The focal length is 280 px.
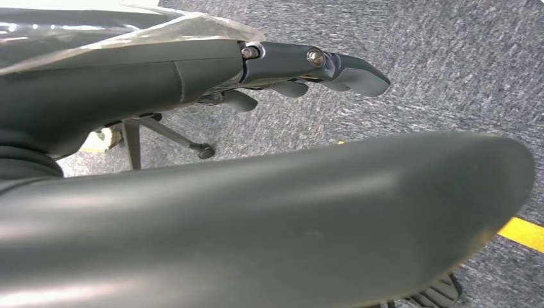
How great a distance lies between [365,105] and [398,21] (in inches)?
6.20

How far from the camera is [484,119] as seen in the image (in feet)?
1.434

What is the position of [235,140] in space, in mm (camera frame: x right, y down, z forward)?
(-85, -27, 642)

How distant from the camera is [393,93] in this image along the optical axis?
49.2 centimetres

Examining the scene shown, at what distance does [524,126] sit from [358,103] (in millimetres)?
250

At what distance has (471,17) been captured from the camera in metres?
0.445

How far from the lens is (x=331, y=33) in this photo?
1.779 ft

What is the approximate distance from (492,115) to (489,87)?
1.73 inches

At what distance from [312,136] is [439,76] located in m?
0.243

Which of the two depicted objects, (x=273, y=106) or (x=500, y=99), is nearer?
(x=500, y=99)

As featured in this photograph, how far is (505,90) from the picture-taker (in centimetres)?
42.6

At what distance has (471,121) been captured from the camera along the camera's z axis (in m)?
0.445

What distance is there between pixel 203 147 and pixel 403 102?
453 millimetres

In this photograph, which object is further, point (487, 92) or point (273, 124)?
point (273, 124)

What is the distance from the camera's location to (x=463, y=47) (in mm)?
449

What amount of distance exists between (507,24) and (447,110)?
15.2 cm

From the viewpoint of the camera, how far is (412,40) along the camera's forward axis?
48.1 centimetres

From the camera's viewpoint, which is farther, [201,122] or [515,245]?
[201,122]

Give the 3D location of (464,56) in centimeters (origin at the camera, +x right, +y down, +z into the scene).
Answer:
(31.4, -15.6, 44.8)

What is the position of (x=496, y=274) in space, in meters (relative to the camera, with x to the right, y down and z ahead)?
(0.362, 0.199, 0.444)

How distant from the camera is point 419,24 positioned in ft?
1.560
